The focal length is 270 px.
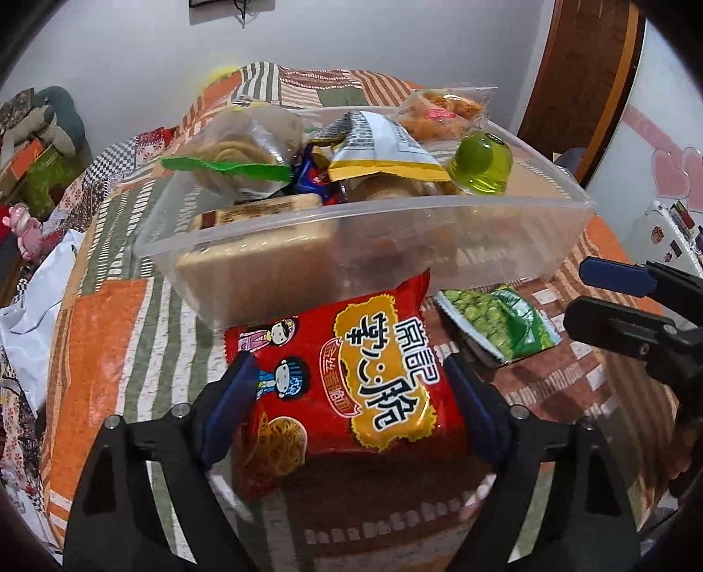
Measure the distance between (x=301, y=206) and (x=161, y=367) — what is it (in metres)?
0.126

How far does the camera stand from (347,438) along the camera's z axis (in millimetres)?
83

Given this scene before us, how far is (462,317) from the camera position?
0.434 feet

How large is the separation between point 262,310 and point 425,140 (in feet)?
0.508

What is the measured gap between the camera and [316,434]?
3.34 inches

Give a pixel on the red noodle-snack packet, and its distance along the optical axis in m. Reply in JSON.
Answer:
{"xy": [347, 379], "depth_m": 0.096}

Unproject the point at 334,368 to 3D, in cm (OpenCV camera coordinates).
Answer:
(-0.7, 3.2, 10.0)

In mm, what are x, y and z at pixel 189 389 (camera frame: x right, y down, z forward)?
(-88, 57, 119)

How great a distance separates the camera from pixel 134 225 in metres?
0.182

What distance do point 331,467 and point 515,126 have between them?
2.490 m

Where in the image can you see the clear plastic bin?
(440, 238)

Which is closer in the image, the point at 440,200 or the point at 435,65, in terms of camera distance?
the point at 440,200

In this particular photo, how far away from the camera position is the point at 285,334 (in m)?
0.116

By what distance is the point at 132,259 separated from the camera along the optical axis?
0.549 feet

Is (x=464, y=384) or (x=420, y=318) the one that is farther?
(x=420, y=318)

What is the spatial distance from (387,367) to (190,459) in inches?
2.87

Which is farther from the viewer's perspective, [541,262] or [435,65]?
[435,65]

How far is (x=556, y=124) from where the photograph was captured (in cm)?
127.0

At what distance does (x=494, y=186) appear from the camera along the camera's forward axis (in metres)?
0.175

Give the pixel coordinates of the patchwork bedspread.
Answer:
[110,335]
